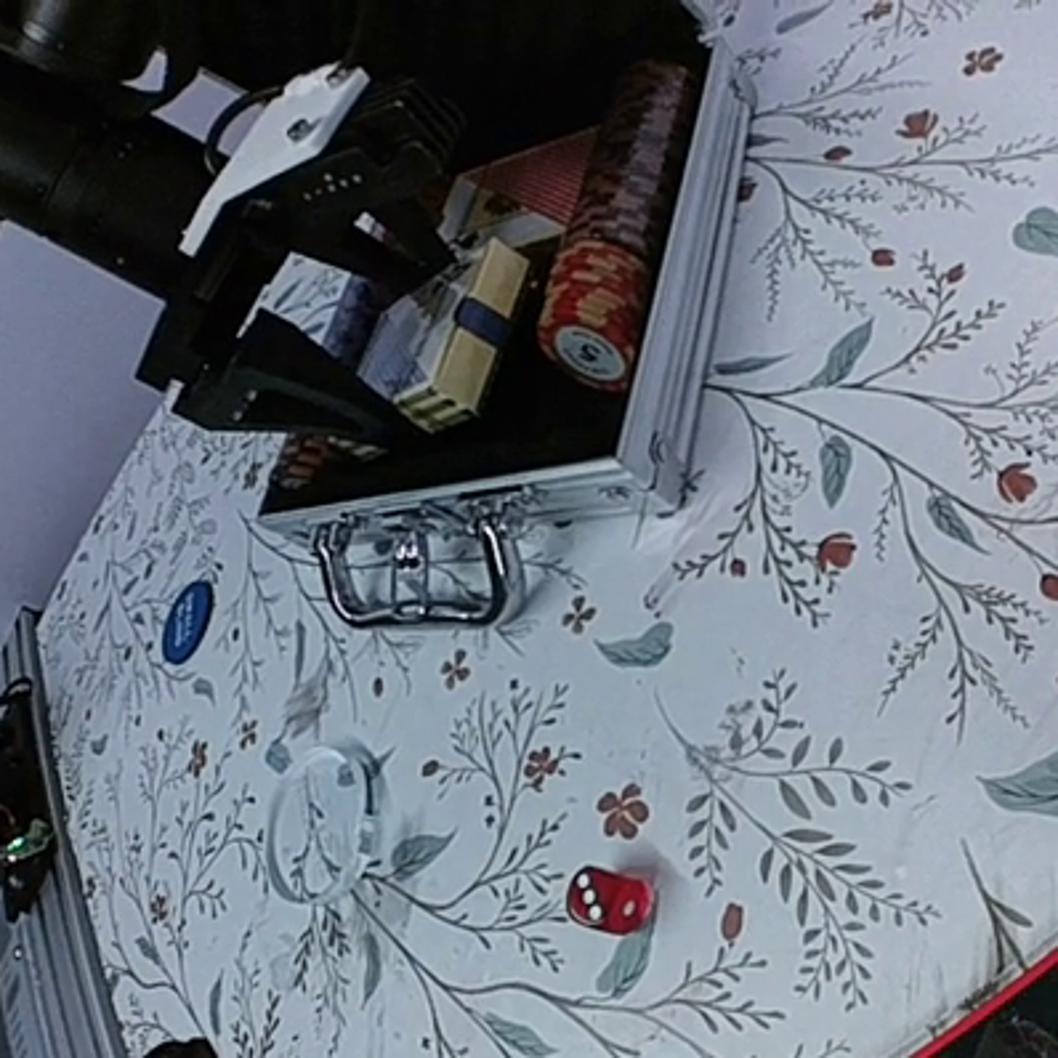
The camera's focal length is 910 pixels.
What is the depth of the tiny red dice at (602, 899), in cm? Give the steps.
Actual size ~ 2.2 cm
Opposite edges: (568, 891), (648, 911)
Apparent size = sqrt((648 - 568)**2 + (911 - 891)**2) = 82 px
Depth = focal length * actual size / apparent size = 910 * 2.2 / 82 = 24.4 cm
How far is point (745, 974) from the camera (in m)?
0.215
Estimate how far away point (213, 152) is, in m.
0.264
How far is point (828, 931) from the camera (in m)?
0.206
